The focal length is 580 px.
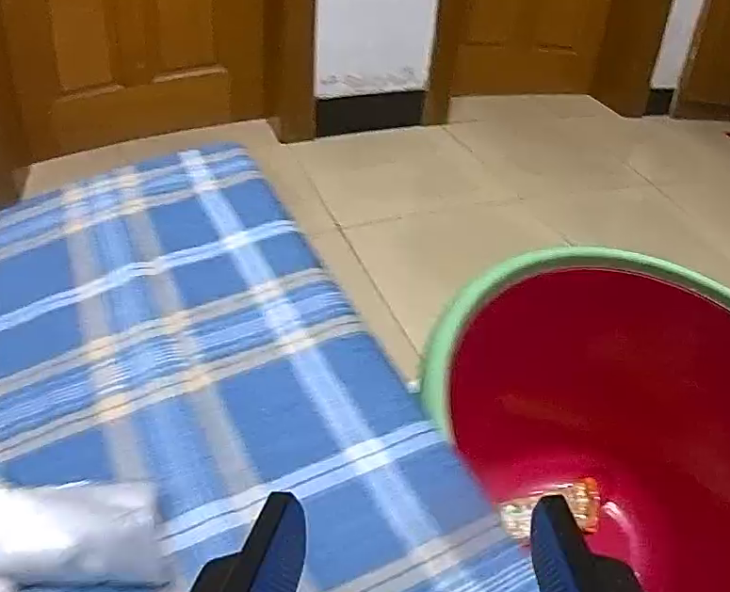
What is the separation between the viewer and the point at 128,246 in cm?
31.0

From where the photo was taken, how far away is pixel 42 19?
1333 millimetres

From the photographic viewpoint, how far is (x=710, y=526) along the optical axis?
352 millimetres

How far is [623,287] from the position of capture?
0.354 meters

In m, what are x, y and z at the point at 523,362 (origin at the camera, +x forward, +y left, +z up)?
(0.385, -0.108, -0.045)

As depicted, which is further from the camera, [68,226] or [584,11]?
[584,11]

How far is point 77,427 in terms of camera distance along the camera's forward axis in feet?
0.718

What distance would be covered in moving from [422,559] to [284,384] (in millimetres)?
94

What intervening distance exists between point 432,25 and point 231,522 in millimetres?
1662

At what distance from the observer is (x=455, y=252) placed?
1.282 m

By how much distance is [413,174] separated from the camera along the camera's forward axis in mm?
1544

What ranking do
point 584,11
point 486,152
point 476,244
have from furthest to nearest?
point 584,11 > point 486,152 > point 476,244

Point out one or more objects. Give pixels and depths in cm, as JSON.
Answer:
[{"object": "white plastic bag", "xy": [65, 537], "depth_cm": 15.5}, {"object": "blue plaid table", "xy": [103, 340], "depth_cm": 25.6}]

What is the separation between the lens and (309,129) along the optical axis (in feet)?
5.418

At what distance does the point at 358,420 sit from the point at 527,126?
183.7cm

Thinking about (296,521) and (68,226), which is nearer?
(296,521)

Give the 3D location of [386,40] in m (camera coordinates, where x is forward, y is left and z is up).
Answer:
(1.566, -0.048, 0.742)

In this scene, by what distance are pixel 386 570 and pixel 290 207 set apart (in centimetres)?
127.6
